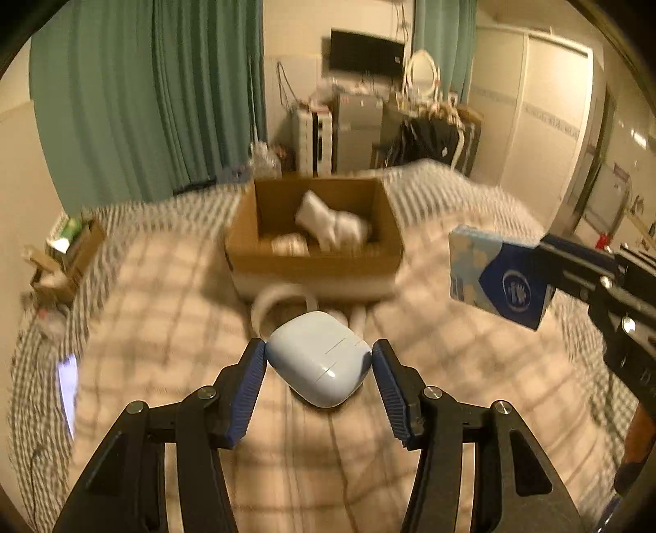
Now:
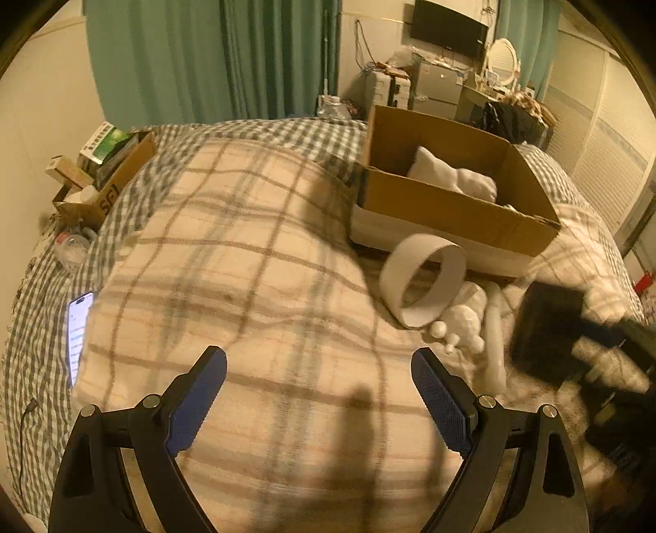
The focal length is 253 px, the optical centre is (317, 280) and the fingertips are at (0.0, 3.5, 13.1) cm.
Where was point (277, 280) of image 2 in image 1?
[184, 332]
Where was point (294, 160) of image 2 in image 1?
[196, 243]
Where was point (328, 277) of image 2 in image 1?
[215, 326]
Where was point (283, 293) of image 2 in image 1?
[187, 340]
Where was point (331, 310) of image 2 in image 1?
[215, 347]
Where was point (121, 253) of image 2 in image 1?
[91, 325]
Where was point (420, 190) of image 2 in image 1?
[264, 257]
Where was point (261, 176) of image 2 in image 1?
[172, 261]
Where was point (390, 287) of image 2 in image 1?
[254, 327]
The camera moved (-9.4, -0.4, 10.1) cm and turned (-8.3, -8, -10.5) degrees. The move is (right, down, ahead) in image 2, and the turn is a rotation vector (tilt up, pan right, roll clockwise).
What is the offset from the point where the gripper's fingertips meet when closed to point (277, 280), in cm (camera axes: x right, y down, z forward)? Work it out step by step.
Match in image 1: (184, 332)
Lens distortion: too large to triangulate
Depth by eye ≈ 17.5 cm
Right of the camera = (x - centre x) * depth / focal length = (277 - 317) * 17.5 / 253 = -2.8 cm
Down from the camera = (y - centre y) * depth / focal length = (280 - 280) * 17.5 / 253 = 0.0 cm
Offset = (right, down, depth) - fingertips = (-2.8, 0.0, 17.5) - (0.0, 3.5, 13.1) = (-2.8, -3.5, 4.4) cm
Is that point where the fingertips would close? no
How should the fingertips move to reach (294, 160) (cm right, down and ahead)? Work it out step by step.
Match in image 1: (196, 243)
Lens distortion: too large to triangulate
Depth by eye ≈ 27.4 cm
Right of the camera ≈ -2.8 cm
Down from the camera ≈ -14.1 cm
Offset = (right, down, depth) - fingertips = (-2.8, -14.1, 27.4) - (0.0, 3.5, 13.1) = (-2.8, -17.6, 14.3) cm
Is that point where the fingertips would close? no
